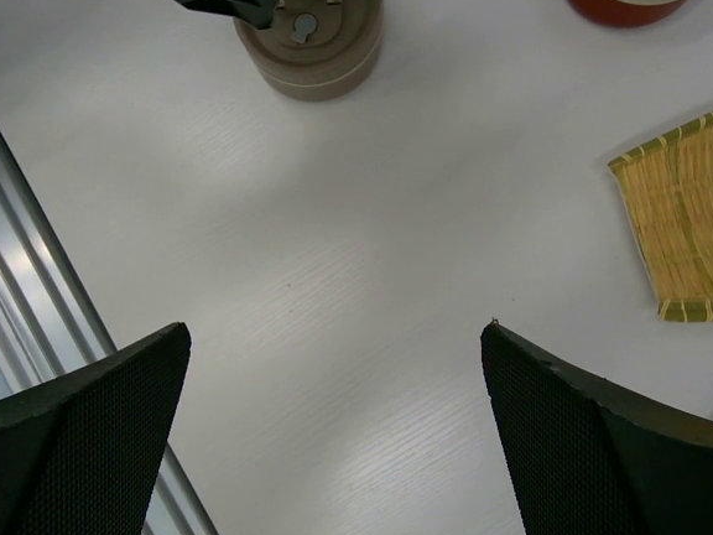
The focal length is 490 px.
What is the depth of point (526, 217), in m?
0.40
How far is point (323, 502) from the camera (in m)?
0.39
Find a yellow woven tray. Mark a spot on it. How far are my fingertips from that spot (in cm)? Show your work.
Where the fingertips would meet: pixel (331, 331), depth ≈ 14.9 cm
Yellow woven tray: pixel (678, 180), depth ≈ 36.9 cm
Forward = object depth − fingertip depth = 36.9 − 14.9 = 22.0 cm
Right of the fingertips ≈ 26.1 cm
Down from the fingertips ≈ -8.6 cm
Straight-line distance = √(forward² + right² + down²) = √(22.0² + 26.1² + (-8.6)²) = 35.2 cm
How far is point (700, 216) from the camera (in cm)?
36.9
